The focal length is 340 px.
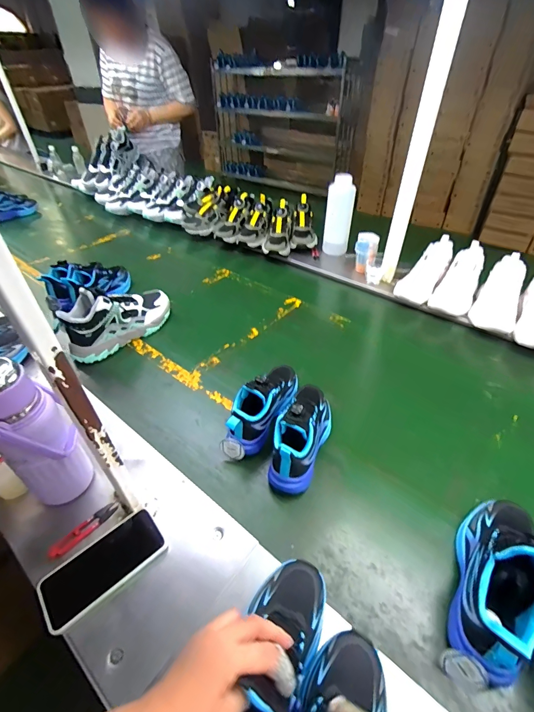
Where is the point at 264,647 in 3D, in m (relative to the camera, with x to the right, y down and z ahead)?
(-0.002, 0.264, 0.307)

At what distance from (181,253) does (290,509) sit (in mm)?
1122

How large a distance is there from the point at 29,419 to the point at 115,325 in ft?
1.490

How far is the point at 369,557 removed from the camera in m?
0.512

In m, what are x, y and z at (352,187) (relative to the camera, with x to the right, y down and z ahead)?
(0.288, -0.565, 1.137)

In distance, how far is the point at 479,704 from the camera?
0.394m

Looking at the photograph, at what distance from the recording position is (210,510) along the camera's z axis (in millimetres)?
551

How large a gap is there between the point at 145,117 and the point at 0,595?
78.81 inches

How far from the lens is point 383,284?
110.3 cm

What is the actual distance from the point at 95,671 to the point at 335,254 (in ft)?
4.061

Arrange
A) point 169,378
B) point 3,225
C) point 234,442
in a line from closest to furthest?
point 234,442, point 169,378, point 3,225

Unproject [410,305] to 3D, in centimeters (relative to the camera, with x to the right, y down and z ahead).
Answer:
(42.7, -15.1, 100.9)

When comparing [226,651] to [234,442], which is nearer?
[226,651]

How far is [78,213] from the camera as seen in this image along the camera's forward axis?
6.259ft

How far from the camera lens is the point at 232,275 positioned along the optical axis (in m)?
1.163

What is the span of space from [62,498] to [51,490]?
0.029m

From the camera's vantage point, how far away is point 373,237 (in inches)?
45.66

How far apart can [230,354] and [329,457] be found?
1.195 ft

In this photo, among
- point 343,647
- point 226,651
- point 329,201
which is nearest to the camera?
point 226,651

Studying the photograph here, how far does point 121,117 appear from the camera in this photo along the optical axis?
66.69 inches

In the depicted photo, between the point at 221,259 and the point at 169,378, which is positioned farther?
the point at 221,259

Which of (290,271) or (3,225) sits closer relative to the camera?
(290,271)

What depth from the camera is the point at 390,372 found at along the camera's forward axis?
106.8cm
